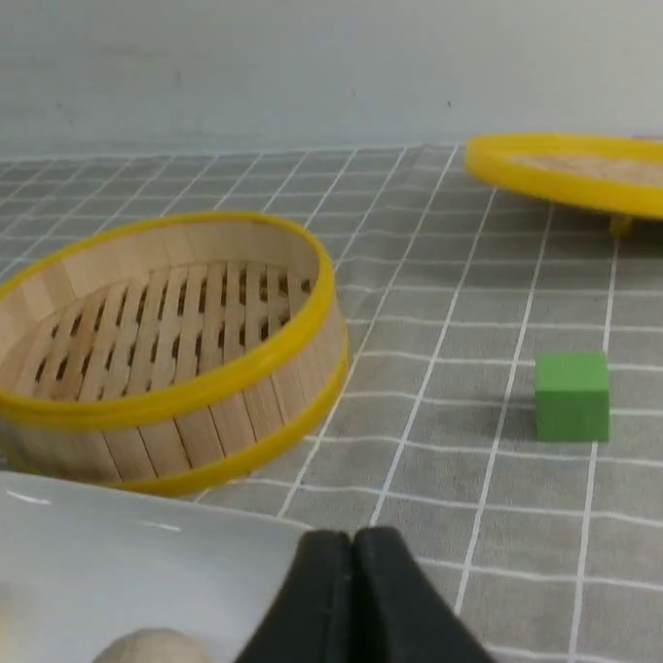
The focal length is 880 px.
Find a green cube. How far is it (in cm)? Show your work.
Pixel: (573, 376)
Endpoints: (572, 352), (572, 441)
Apparent size = 441 - 352 = 89 px
Physical size: about 4.6 cm
Distance = focal length * physical size / apparent size = 880 * 4.6 / 89 = 45.5 cm
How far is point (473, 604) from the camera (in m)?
0.385
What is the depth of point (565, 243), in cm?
63.8
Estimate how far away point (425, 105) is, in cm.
83.7
